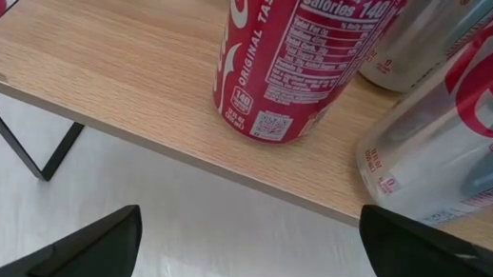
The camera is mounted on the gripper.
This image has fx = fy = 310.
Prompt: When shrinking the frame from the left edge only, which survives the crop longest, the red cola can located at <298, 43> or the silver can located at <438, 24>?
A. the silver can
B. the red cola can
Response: A. the silver can

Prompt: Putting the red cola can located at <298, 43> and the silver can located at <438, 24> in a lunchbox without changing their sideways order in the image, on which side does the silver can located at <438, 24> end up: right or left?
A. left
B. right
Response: B. right

